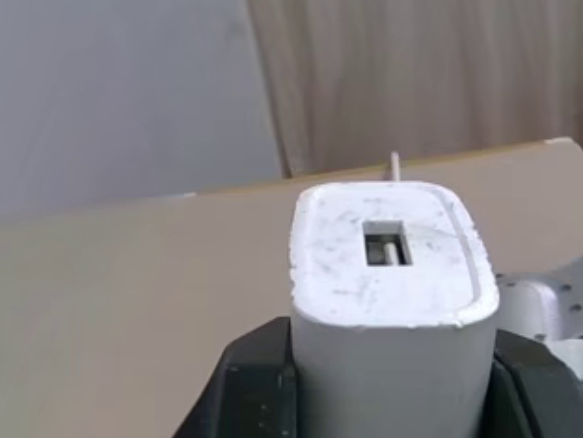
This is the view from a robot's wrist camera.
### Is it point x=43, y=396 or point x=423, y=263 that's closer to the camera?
Point x=423, y=263.

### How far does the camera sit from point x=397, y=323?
Approx. 7.4 cm.

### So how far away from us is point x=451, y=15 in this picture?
Approx. 155.4 cm.

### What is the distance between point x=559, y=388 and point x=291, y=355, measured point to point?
Approx. 3.0 cm.

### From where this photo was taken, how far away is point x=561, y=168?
Approx. 64.5 cm.

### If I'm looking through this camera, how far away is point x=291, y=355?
Approx. 8.5 cm.

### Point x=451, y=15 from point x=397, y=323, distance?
Approx. 157.4 cm.

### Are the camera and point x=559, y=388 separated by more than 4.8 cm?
Yep.

